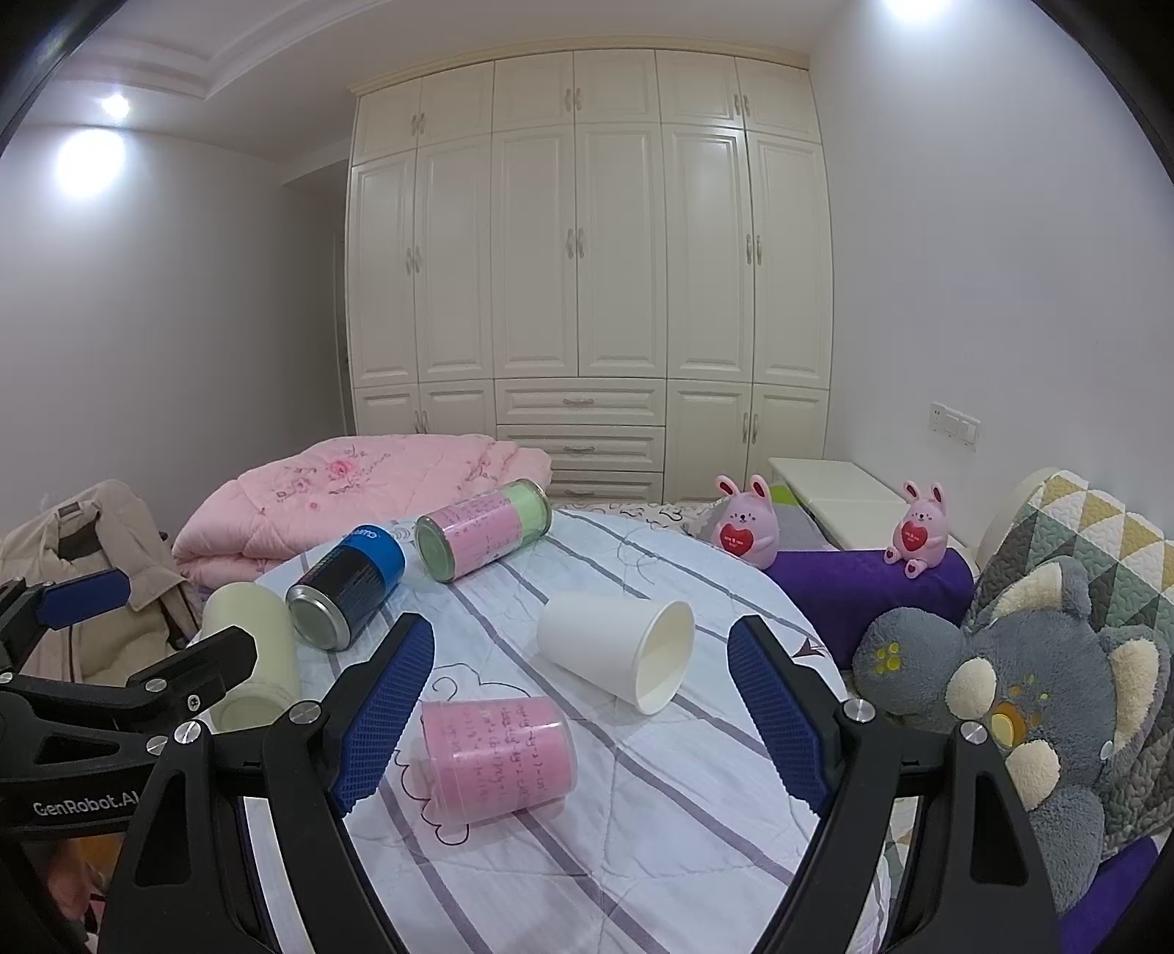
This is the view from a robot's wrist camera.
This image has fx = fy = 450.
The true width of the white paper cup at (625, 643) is 5.9 cm.
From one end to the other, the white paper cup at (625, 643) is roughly 10.1 cm.
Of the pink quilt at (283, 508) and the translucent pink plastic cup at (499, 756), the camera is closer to the translucent pink plastic cup.
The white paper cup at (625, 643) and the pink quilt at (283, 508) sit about 102.6 cm from each other.
